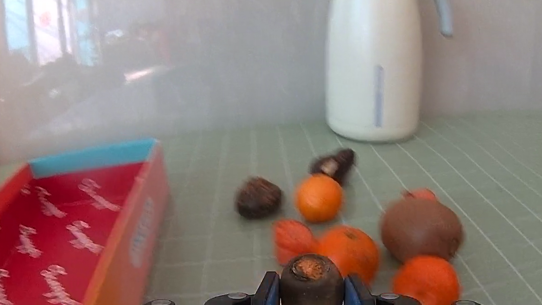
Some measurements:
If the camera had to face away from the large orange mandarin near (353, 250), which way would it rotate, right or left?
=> left
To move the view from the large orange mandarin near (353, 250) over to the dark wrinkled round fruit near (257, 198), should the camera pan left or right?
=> left
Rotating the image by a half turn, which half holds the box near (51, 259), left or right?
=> right
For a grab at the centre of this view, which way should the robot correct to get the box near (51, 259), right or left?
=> left
